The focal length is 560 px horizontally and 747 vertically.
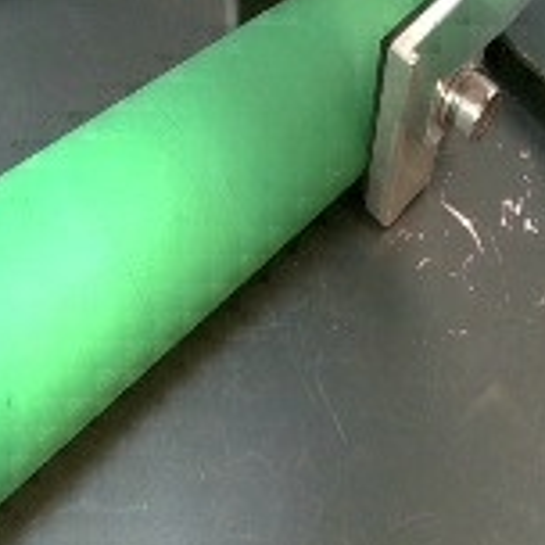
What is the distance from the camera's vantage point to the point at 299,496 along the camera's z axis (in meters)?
0.105

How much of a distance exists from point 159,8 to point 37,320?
0.107 metres

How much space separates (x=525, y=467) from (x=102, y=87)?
5.11 inches

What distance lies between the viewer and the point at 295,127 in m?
0.124

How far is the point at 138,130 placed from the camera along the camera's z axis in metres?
0.115

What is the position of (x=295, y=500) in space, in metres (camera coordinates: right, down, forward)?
(0.004, 0.031, 0.105)

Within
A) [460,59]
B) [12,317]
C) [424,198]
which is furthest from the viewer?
[424,198]

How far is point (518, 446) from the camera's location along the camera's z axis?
0.365 ft

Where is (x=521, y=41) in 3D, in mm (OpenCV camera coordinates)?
(72, -50, 156)

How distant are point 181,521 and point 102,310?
32mm

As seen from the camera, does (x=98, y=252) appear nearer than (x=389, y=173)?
Yes

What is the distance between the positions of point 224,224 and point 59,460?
4.6 centimetres

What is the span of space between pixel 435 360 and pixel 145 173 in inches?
2.64

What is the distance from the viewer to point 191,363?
11.8cm

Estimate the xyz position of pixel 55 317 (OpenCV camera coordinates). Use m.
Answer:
(-0.038, 0.006, 0.101)

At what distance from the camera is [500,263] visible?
134 millimetres

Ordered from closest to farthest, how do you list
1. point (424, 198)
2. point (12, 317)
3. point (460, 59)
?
1. point (12, 317)
2. point (460, 59)
3. point (424, 198)

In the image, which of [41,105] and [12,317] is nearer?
[12,317]

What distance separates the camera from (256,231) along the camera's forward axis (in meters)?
0.121

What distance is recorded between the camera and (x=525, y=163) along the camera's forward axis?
15.0 cm

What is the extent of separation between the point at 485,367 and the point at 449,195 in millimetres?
39

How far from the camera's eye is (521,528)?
4.08 inches

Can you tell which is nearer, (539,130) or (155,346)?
(155,346)
